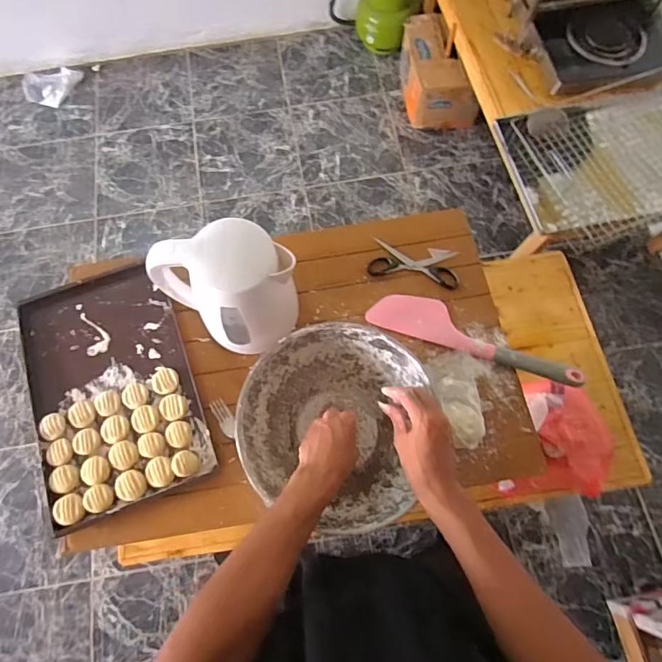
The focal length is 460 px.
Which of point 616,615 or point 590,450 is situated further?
point 616,615

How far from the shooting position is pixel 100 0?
1579 millimetres

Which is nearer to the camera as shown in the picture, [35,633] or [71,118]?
[35,633]

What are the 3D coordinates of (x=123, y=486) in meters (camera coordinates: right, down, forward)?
(-0.297, 0.218, 0.655)

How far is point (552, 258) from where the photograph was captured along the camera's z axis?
126.6 centimetres

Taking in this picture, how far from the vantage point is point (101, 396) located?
699 millimetres

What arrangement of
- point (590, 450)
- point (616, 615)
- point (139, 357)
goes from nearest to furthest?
point (139, 357) → point (590, 450) → point (616, 615)

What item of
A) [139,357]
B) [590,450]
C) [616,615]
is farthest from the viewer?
[616,615]

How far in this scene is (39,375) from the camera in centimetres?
69.8

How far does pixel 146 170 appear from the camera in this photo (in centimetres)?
168.2

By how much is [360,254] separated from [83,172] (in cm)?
142.1

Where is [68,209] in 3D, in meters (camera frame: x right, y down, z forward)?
(-0.983, -0.456, 1.632)

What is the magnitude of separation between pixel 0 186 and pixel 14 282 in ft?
1.361

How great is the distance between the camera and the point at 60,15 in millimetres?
1625

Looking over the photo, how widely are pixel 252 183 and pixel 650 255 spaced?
139.5 cm

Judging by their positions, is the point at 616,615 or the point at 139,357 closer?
the point at 139,357

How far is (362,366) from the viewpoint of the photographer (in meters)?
0.711

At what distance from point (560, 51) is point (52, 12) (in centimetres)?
180.0

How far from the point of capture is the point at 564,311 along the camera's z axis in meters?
1.220

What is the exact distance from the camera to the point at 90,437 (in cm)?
67.7

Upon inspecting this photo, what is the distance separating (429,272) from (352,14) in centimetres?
154.3

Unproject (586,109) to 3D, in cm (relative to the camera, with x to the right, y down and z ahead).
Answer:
(73.9, -65.4, 136.2)

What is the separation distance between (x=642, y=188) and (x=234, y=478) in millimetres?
1318
